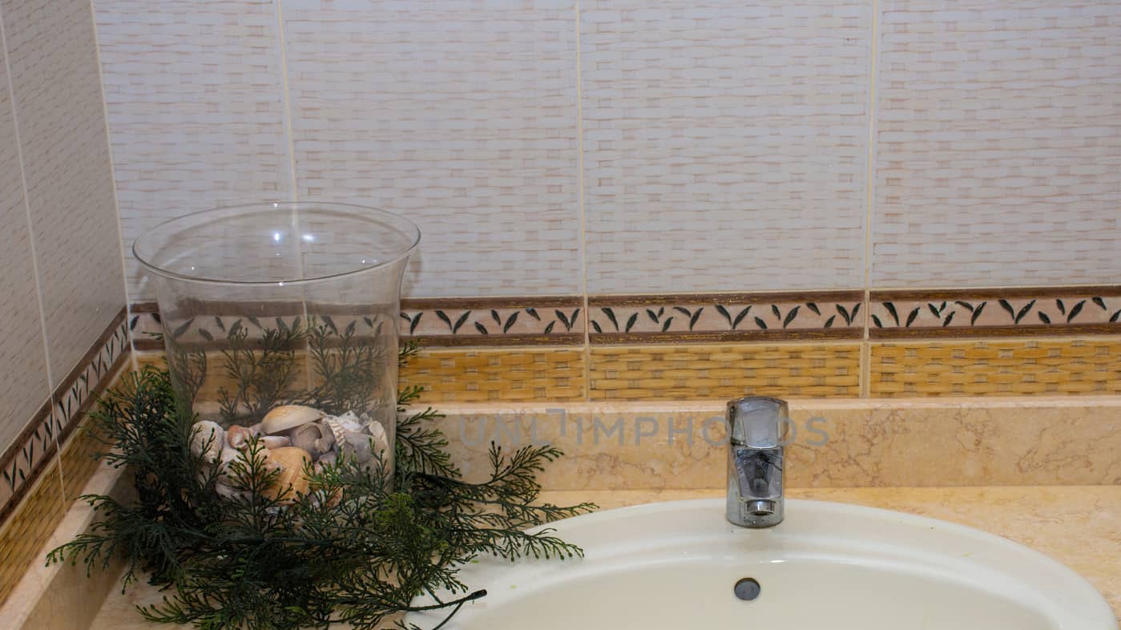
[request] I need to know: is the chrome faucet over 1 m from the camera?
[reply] Yes
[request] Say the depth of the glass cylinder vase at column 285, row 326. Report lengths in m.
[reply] ~1.43 m
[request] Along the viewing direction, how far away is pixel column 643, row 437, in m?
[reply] ~1.62 m
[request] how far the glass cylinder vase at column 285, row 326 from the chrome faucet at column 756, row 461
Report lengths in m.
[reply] ~0.37 m
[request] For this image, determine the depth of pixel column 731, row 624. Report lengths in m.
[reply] ~1.51 m
